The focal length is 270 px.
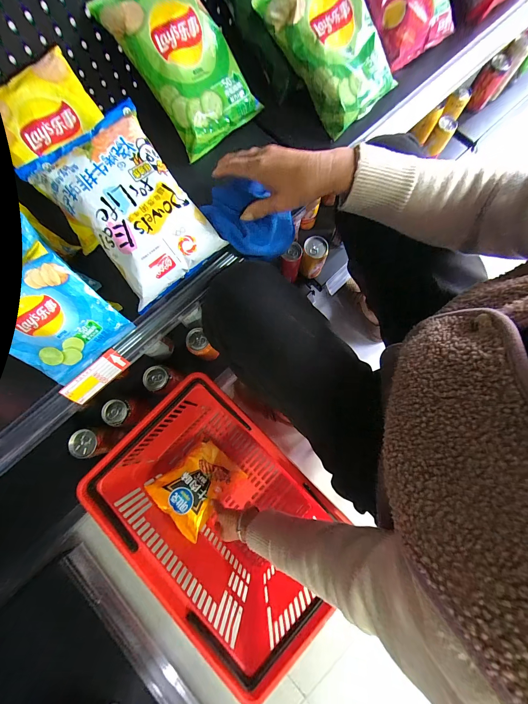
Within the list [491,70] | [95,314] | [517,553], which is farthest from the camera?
[491,70]

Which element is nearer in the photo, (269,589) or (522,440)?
(522,440)

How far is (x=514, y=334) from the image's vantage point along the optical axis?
186 mm

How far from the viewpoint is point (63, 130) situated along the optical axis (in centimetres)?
38.4

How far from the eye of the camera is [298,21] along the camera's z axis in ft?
1.334

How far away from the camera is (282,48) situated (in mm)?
428

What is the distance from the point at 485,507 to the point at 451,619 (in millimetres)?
62

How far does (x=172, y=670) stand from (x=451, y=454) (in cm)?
84.3

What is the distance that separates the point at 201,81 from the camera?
0.412 metres

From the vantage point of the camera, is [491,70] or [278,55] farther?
[491,70]

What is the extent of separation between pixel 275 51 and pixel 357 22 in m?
0.129

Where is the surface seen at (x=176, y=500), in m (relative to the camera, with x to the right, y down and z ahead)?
(-0.201, 0.339, 0.627)

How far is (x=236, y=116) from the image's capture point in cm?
45.5

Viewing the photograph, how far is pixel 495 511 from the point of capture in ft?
0.520

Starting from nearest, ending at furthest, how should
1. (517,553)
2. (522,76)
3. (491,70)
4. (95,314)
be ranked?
1. (517,553)
2. (95,314)
3. (491,70)
4. (522,76)

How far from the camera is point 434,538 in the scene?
6.59 inches

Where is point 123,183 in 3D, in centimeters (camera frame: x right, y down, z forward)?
(-18.1, -21.7, 35.3)

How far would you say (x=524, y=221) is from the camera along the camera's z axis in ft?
0.968

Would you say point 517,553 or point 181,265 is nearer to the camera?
point 517,553

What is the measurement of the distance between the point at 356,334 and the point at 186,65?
68.3 cm

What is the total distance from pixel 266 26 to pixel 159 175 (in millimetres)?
306

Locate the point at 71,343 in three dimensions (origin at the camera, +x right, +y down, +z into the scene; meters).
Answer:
(-0.260, -0.011, 0.371)

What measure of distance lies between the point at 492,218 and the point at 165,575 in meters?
0.747
